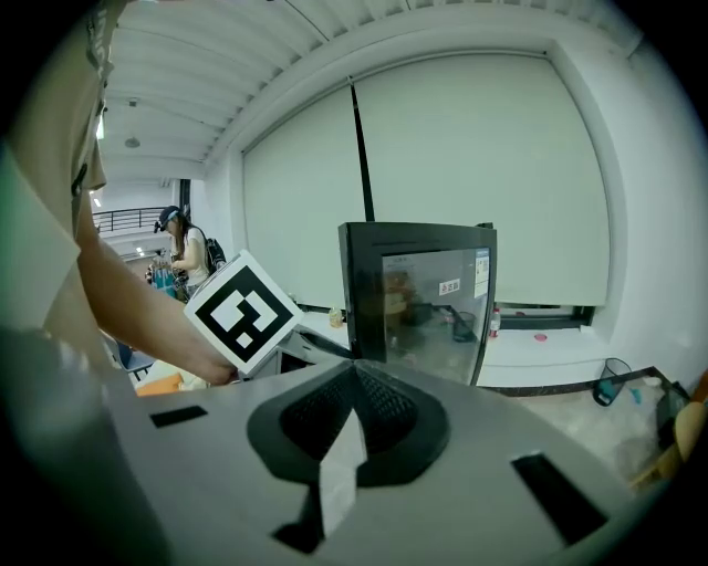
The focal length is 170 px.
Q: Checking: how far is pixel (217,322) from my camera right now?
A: about 9.0 cm
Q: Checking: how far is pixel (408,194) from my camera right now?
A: about 102.7 cm
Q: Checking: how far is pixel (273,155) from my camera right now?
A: about 146.4 cm
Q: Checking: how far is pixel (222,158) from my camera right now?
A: about 166.7 cm
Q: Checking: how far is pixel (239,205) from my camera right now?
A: about 181.1 cm
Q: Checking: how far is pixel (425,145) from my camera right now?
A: about 88.4 cm
